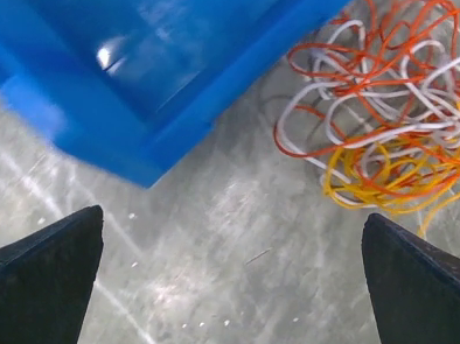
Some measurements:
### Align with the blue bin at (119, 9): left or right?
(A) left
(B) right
A

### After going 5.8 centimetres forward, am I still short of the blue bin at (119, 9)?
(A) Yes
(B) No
A

